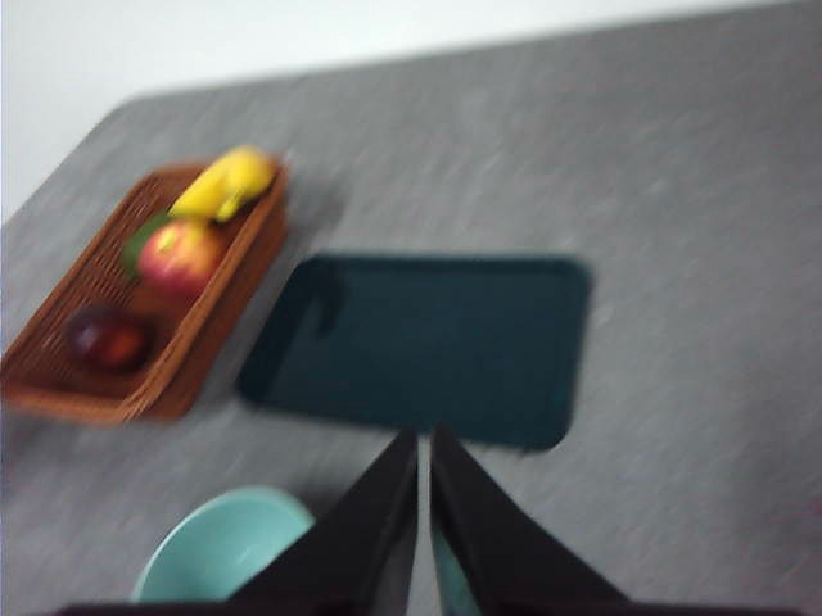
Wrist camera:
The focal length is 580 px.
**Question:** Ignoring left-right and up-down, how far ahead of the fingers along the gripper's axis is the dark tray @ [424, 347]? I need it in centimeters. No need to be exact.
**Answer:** 30 centimeters

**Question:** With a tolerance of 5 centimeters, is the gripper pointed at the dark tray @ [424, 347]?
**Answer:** No

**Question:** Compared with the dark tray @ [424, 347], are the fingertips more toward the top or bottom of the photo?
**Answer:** Bottom

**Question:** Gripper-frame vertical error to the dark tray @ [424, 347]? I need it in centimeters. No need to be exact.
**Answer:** Down 12 centimeters

